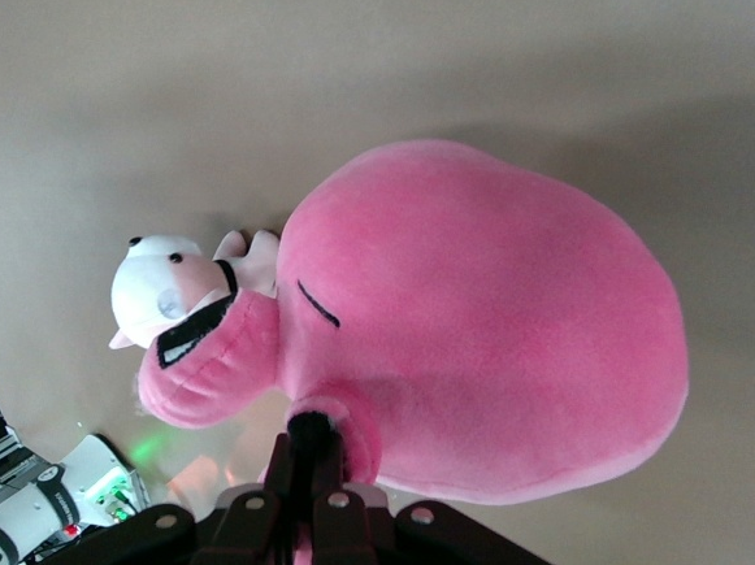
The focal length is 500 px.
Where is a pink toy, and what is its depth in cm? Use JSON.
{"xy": [478, 324], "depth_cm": 17.0}
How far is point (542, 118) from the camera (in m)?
0.346
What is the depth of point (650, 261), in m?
0.194
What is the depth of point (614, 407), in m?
0.173
